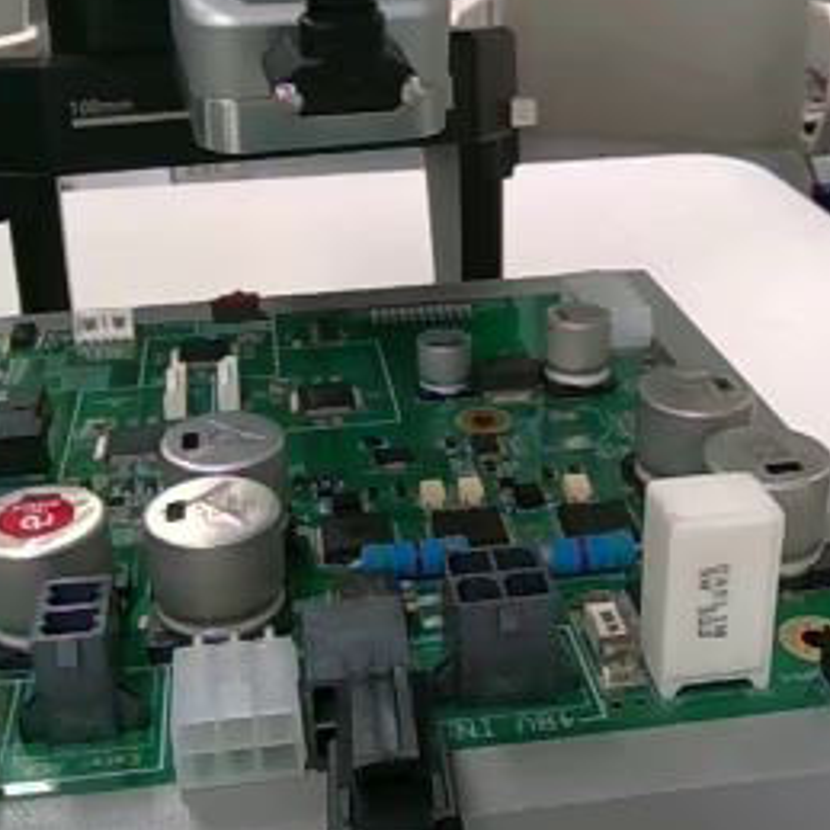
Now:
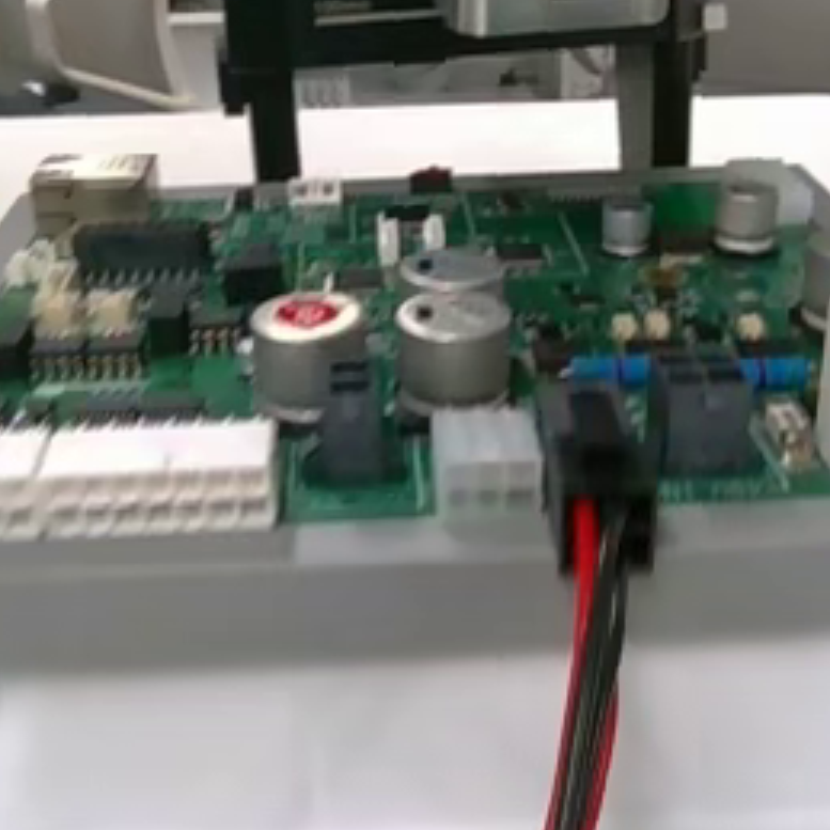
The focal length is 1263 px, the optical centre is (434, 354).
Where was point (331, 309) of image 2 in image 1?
[67, 509]
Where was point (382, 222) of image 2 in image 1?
[174, 363]
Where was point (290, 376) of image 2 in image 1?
[10, 599]
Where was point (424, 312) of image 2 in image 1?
[175, 509]
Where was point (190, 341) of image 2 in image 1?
out of view
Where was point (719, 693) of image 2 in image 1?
out of view
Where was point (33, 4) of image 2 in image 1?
out of view
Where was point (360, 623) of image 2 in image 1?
out of view
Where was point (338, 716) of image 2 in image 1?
out of view
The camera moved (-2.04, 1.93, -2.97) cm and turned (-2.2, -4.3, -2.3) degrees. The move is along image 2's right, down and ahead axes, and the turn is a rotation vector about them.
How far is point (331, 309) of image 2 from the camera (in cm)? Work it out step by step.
Same point in image 1: (67, 509)
Lens distortion: small
Without the rotation = (67, 509) rotated by (2.2, 4.3, 2.3) degrees = (164, 445)
Shift in x = 164 − 331 = -167 px
Pixels from centre = 164 − 434 = -270 px
Depth = (focal length × move right − pixels from centre × move ahead) / shift = (1263 × (-2.04) − (-270) × (-2.97)) / (-167) = (-2576.52 − 801.9) / (-167) = -3378.42 / (-167) = 20.2 cm
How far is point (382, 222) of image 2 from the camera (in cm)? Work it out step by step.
Same point in image 1: (174, 363)
Lens distortion: small
Without the rotation = (174, 363) rotated by (2.2, 4.3, 2.3) degrees = (272, 306)
Shift in x = 272 − 382 = -110 px
Pixels from centre = 272 − 434 = -162 px
Depth = (focal length × move right − pixels from centre × move ahead) / shift = (1263 × (-2.04) − (-162) × (-2.97)) / (-110) = (-2576.52 − 481.14) / (-110) = -3057.66 / (-110) = 27.8 cm
